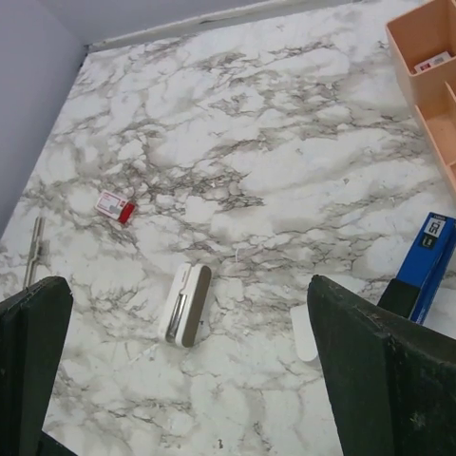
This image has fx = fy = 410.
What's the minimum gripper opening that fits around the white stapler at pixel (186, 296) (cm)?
approx. 4.6cm
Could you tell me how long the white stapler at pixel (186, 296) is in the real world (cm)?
approx. 10.0cm
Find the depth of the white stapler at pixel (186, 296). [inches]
approx. 19.9in
